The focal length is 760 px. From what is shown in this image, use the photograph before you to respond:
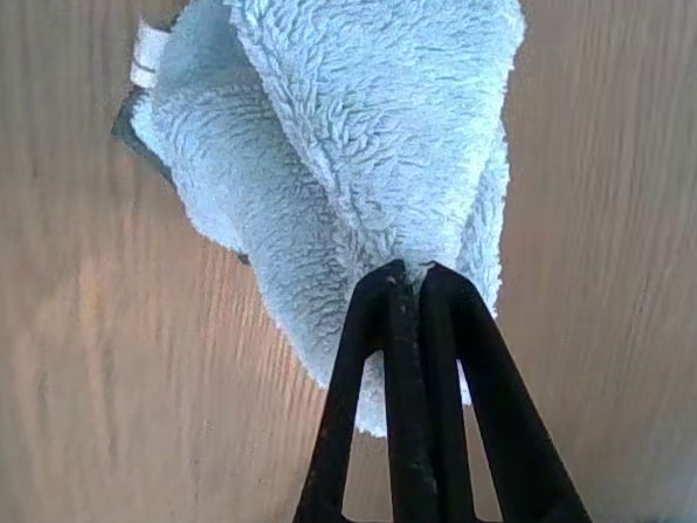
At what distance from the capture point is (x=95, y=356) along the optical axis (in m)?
0.427

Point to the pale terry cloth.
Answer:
(358, 105)

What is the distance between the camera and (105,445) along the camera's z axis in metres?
0.462

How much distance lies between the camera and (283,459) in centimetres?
47.9

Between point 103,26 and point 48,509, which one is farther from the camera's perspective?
point 48,509

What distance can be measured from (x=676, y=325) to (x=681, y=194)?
89mm

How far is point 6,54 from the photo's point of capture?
340 millimetres

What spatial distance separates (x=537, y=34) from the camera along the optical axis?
368 millimetres

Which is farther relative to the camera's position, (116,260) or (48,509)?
(48,509)

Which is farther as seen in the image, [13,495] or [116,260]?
[13,495]

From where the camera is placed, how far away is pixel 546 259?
42.7 cm

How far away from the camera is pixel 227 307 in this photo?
1.379 ft

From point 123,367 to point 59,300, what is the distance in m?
0.055

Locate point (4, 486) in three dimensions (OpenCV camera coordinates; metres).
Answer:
(-0.219, 0.142, 0.470)

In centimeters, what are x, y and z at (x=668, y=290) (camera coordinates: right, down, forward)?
(18.9, 1.8, 44.9)

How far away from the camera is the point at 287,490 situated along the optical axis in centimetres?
49.4

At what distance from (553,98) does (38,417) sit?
1.117 ft

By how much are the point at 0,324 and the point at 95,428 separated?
88 mm
